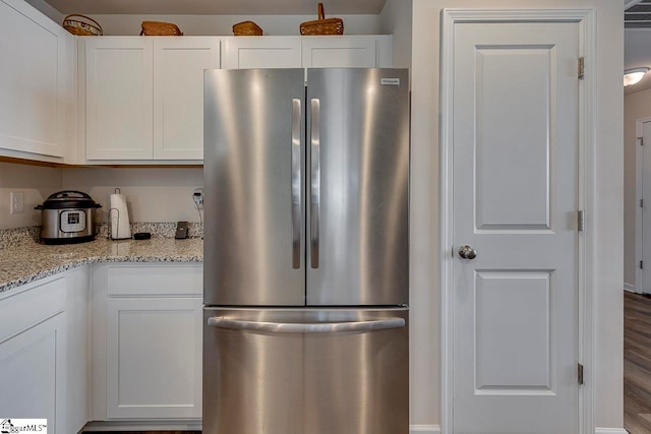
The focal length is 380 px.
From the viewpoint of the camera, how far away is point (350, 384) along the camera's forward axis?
1.63m

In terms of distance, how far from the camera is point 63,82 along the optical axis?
2.13 m

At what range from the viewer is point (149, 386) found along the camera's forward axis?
1878 mm

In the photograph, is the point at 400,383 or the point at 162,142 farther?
the point at 162,142

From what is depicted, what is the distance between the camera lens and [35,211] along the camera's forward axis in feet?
7.43

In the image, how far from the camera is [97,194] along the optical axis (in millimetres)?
2562

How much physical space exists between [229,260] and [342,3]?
1.84 meters

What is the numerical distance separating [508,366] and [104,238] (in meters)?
2.48

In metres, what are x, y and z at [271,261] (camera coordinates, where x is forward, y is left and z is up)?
(1.62, 0.23, -0.19)

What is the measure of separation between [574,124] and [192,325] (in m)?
2.09

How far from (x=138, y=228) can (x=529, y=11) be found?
2563 millimetres

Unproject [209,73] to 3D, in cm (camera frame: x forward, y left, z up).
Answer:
(161, 50, 61)

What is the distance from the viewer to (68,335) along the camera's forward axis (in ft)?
5.57

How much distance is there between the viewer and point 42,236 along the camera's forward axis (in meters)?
2.16

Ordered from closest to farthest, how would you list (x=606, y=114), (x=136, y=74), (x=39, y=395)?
1. (x=39, y=395)
2. (x=606, y=114)
3. (x=136, y=74)

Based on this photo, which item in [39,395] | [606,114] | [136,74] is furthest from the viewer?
[136,74]

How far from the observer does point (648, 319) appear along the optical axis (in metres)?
3.64

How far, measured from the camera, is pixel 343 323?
63.4 inches

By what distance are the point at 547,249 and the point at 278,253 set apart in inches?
50.2

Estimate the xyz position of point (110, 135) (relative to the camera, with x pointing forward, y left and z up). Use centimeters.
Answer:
(225, 128, 49)

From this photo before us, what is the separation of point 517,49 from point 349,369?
1668 millimetres

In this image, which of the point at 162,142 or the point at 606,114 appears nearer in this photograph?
the point at 606,114
